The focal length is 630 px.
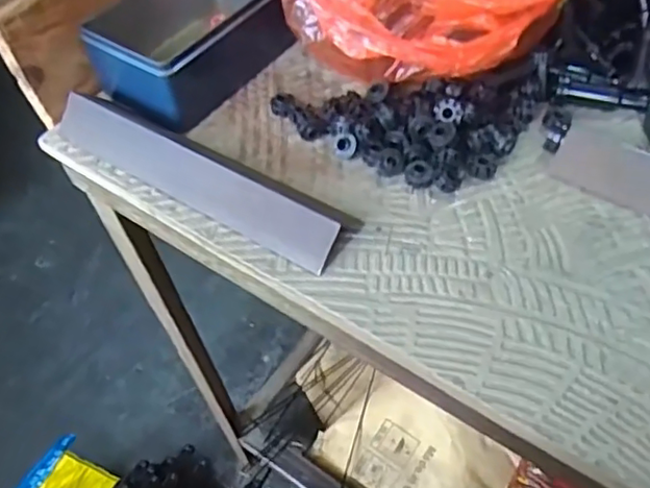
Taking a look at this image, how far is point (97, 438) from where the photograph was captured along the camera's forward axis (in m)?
1.19

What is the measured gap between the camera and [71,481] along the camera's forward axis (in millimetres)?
1097

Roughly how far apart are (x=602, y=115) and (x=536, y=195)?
10.5cm

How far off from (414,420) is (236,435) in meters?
0.29

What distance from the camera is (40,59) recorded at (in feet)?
1.48

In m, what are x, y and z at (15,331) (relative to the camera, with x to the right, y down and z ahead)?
(-0.681, 0.191, 1.377)

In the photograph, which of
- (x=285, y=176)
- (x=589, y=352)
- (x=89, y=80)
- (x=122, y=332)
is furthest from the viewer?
(x=122, y=332)

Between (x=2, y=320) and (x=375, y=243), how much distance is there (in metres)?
1.25

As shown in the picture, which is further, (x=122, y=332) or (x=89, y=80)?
(x=122, y=332)

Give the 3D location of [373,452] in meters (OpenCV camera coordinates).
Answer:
(0.078, 0.336, 1.012)

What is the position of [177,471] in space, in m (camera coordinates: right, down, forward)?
(-0.246, 0.380, 1.047)

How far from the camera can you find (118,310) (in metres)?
1.37

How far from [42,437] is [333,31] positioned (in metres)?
1.15

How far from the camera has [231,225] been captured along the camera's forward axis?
41.6 centimetres

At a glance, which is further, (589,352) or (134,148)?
(134,148)

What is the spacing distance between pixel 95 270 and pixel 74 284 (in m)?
0.05

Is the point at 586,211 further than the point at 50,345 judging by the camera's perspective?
No

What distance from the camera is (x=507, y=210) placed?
0.41 m

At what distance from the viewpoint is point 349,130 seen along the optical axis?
1.423 feet

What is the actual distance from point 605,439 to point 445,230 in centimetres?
15.3

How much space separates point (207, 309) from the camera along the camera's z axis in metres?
1.37

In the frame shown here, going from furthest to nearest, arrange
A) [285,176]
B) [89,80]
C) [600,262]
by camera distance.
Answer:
1. [89,80]
2. [285,176]
3. [600,262]

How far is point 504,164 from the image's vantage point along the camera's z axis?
438 mm
